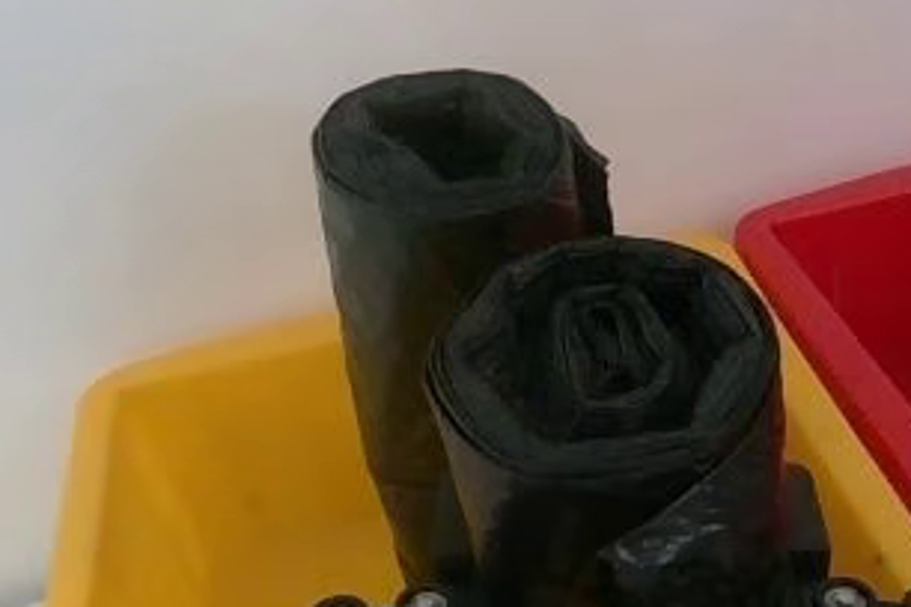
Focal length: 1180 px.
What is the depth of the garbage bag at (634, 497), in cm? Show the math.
Physical size ~ 4.0 cm
Opposite edges: (462, 507), (780, 490)
Apparent size = sqrt((780 - 462)**2 + (507 - 490)**2) = 318 px
Depth = focal length * physical size / apparent size = 1180 * 4.0 / 318 = 14.8 cm
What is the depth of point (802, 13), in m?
0.326
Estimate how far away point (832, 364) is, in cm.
29.3
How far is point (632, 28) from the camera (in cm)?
31.4
